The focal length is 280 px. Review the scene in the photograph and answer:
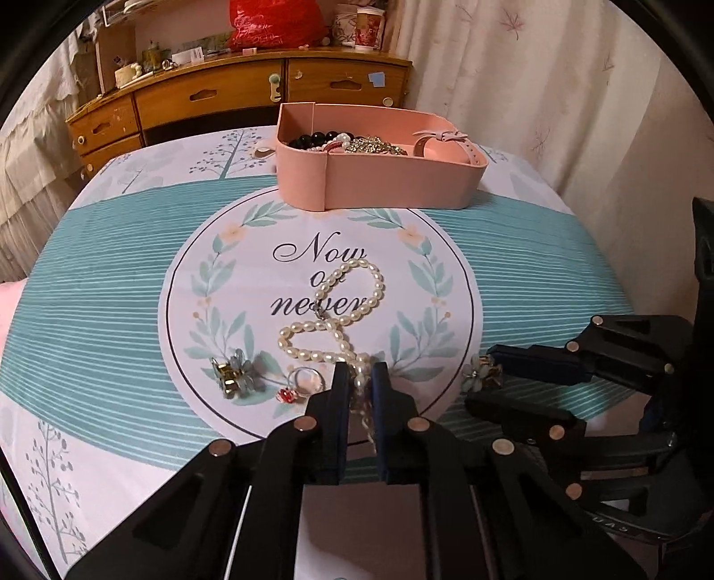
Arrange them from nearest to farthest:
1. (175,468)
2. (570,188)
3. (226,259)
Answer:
(175,468), (226,259), (570,188)

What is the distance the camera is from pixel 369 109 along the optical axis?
0.768 feet

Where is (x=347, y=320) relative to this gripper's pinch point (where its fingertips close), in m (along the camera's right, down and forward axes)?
(-0.004, -0.025, 0.013)

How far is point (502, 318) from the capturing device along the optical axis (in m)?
0.16

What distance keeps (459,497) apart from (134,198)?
318 millimetres

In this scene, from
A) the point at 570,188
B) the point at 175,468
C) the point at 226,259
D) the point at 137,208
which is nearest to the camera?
the point at 175,468

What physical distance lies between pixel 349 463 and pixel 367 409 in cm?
2.7

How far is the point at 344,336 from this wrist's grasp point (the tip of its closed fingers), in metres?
0.02

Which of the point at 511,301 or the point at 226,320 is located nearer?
the point at 226,320

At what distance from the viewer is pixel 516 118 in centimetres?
34.6

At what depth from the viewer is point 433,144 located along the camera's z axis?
0.875 ft

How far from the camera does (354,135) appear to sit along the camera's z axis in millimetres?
257

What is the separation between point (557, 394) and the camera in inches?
5.21

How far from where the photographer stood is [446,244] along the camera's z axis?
189 millimetres

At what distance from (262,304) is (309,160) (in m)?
0.10

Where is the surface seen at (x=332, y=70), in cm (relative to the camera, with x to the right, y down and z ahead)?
(-6.3, -62.7, 54.3)

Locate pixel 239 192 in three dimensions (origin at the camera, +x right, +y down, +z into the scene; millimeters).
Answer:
(-96, -91, 200)

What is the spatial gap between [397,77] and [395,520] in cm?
87.8

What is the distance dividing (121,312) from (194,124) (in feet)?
2.60

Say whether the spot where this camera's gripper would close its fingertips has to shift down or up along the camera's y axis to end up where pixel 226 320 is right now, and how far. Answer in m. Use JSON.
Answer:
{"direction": "up", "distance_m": 0.025}

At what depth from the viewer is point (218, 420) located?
0.356ft

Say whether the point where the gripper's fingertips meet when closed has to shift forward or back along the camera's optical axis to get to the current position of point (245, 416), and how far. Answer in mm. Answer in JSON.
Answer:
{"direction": "back", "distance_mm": 19}

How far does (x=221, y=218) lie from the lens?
0.18 metres

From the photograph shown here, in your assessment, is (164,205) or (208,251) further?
(164,205)

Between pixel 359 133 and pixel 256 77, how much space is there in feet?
1.89

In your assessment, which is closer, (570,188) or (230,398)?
(230,398)

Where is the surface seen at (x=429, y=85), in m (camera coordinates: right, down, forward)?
(0.182, -0.534, 0.500)
